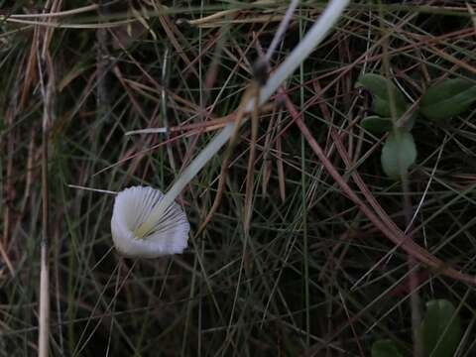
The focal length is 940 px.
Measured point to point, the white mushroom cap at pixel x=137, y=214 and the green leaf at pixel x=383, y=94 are 5.5 centimeters apart.
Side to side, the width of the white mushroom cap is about 1.6 centimeters.
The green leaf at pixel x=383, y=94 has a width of 0.7 centimeters.
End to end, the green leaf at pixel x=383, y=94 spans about 1.1 centimeters.
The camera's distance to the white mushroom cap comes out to 18.9 centimeters.
